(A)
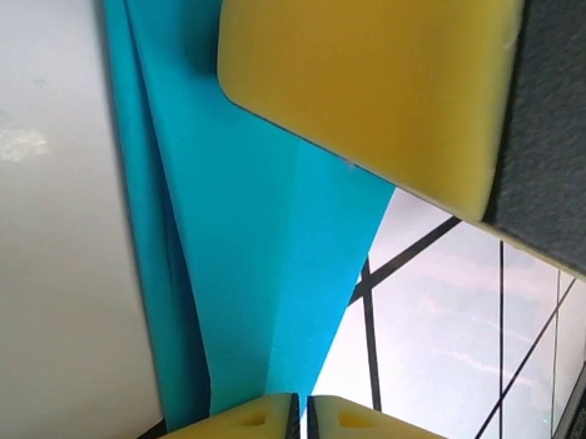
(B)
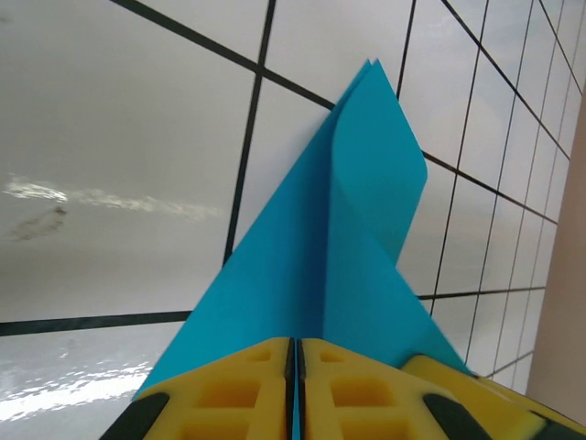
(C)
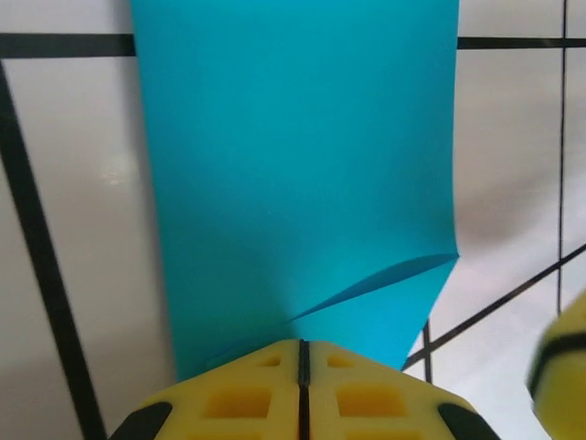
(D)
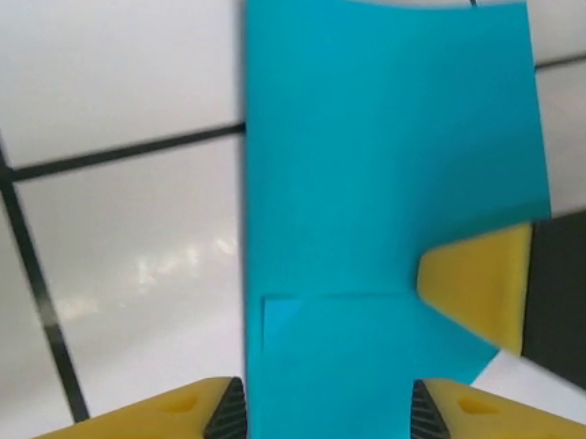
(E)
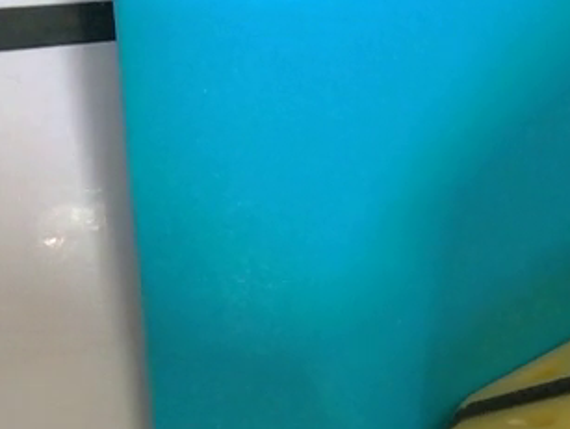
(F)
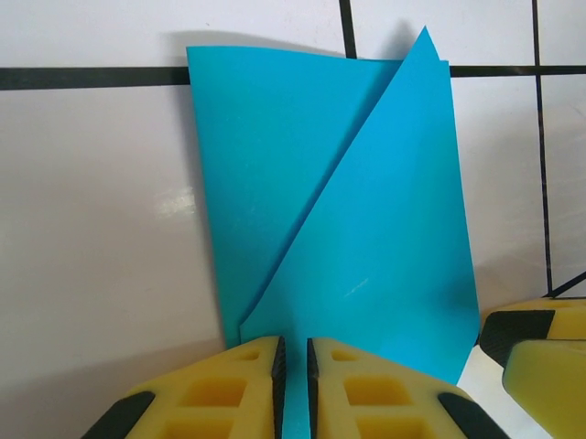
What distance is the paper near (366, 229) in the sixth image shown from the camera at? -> Somewhere near 4.2 inches.
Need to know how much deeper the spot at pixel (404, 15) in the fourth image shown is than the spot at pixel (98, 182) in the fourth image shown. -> Estimated 2.0 inches.
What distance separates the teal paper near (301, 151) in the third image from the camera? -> Somewhere near 3.8 inches.
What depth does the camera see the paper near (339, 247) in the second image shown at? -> About 7.4 inches from the camera.
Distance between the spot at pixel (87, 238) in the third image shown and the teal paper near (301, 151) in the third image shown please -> I get 2.0 inches.
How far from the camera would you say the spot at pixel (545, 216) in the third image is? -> 6.9 inches.
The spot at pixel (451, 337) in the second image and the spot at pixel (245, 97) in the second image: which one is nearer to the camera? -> The closer one is the spot at pixel (245, 97) in the second image.
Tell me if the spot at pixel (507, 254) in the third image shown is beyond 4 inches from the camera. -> Yes.
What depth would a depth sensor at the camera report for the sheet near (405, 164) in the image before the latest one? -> It's about 3.7 inches away.
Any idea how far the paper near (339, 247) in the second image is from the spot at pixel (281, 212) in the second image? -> About 1.7 inches.
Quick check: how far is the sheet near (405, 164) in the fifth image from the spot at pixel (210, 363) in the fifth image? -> It's about 1.4 inches.
